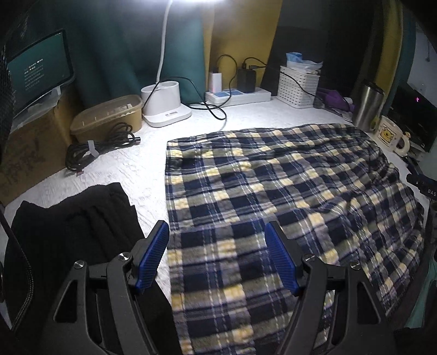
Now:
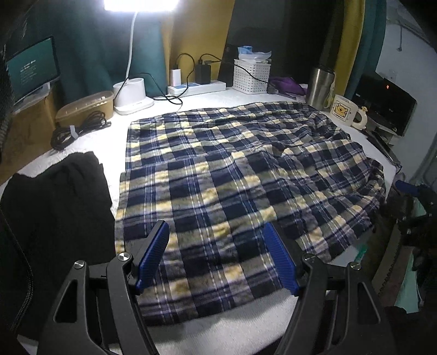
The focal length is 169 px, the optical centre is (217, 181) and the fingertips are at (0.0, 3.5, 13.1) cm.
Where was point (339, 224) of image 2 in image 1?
[388, 288]
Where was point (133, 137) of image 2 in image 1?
[173, 169]
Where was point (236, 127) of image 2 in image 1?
[298, 161]
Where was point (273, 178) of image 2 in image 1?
[349, 250]
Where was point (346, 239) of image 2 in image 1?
[389, 302]
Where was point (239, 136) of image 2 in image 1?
[303, 176]
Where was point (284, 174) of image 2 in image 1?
[357, 241]
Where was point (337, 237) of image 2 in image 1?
[383, 300]
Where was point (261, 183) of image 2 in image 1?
[339, 258]
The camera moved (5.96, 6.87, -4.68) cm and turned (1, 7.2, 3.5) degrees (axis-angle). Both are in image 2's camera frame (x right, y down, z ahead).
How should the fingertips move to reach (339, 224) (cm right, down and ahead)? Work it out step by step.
Match in image 1: (388, 288)
Lens distortion: too large to triangulate
Depth ≈ 15.7 cm
Right of the camera ≈ 14.5 cm
Down from the camera ≈ 5.2 cm
From the fingertips = (right, down, depth) − fingertips = (14.5, 5.2, 15.7) − (0.0, 3.5, 13.1) = (14.5, 1.7, 2.6) cm
Is that point where the fingertips would close? no
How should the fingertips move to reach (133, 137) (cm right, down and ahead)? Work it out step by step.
Match in image 1: (173, 169)
Lens distortion: too large to triangulate
Depth ≈ 26.8 cm
Right of the camera ≈ -15.1 cm
Down from the camera ≈ -7.8 cm
From the fingertips = (right, down, depth) − fingertips = (-15.1, -7.8, 26.8) − (0.0, 3.5, 13.1) = (-15.1, -11.3, 13.7) cm
Is that point where the fingertips would close? no
